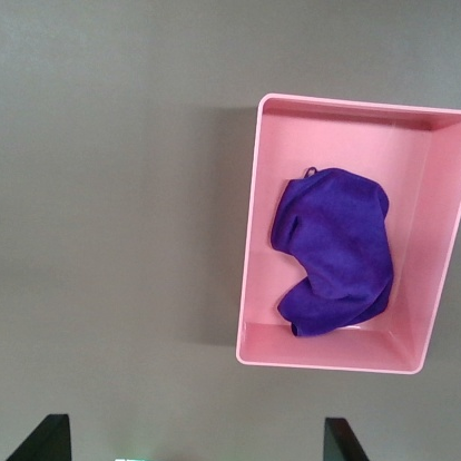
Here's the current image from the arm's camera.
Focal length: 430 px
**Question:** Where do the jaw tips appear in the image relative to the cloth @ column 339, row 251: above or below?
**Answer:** In the image, the jaw tips are below the cloth @ column 339, row 251.

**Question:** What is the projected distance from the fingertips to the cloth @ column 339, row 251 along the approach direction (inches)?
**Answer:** 16.4 inches ahead.

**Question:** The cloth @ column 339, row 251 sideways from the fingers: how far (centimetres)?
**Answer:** Roughly 16.0 centimetres to the right.

